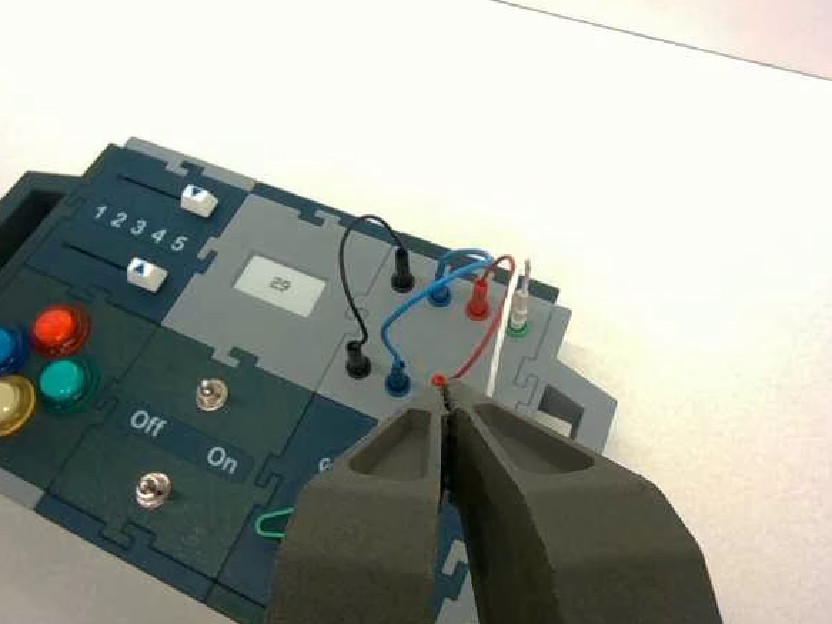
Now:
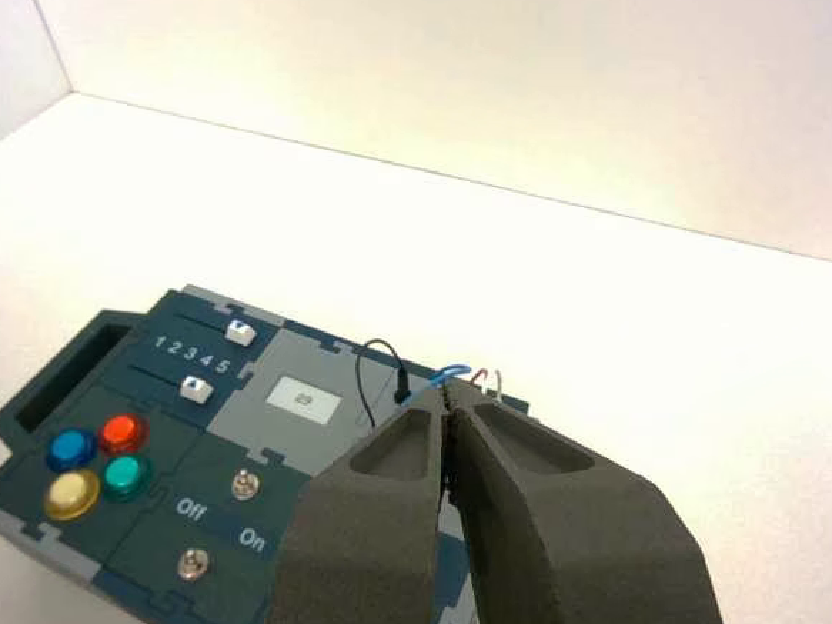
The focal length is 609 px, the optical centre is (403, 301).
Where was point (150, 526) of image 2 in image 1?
[99, 443]
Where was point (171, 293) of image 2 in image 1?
[113, 148]
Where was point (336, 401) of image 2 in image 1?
[319, 287]
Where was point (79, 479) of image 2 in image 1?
[10, 387]
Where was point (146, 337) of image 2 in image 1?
[83, 207]
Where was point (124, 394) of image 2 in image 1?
[60, 280]
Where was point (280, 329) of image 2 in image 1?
[249, 194]
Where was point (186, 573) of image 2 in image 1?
[144, 500]
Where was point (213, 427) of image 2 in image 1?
[170, 321]
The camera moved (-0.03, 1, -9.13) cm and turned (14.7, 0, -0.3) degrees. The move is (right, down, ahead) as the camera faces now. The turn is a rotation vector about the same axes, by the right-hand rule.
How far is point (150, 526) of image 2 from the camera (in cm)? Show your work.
In image 1: (99, 443)
Lens distortion: small
With the camera's turn undone = (99, 443) rotated by (-14.7, 0, 0.3) degrees = (67, 621)
Parallax in y = 621 − 526 = 95 px
Pixels from centre = 621 − 301 = 320 px
Depth = (focal length × move down − pixels from centre × move ahead) / parallax = (609 × 1 − 320 × (-9.13)) / 95 = (609 − (-2921.6)) / 95 = 3530.6 / 95 = 37.2 cm
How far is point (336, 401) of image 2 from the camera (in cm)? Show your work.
In image 1: (319, 287)
Lens distortion: small
With the camera's turn undone = (319, 287) rotated by (-14.7, 0, 0.3) degrees = (316, 445)
Parallax in y = 445 − 401 = 44 px
Pixels from centre = 445 − 301 = 144 px
Depth = (focal length × move down − pixels from centre × move ahead) / parallax = (609 × 1 − 144 × (-9.13)) / 44 = (609 − (-1314.72)) / 44 = 1923.72 / 44 = 43.7 cm
